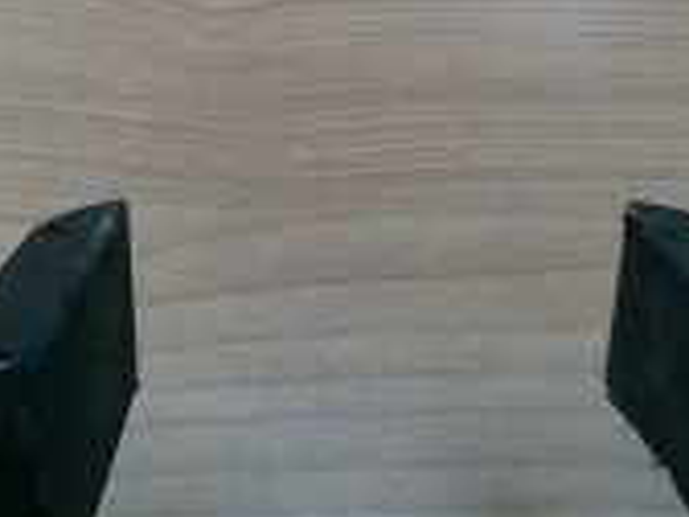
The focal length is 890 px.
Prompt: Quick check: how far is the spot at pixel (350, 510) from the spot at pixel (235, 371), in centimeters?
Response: ~2.6 centimeters

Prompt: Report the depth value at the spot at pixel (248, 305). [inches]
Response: ~5.5 inches

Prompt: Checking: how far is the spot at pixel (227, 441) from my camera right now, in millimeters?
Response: ~128 millimeters

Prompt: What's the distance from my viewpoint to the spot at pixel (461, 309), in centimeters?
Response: ~14.2 centimeters

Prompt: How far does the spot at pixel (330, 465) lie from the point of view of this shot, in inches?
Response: ~5.0 inches

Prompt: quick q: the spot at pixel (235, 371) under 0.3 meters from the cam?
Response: yes

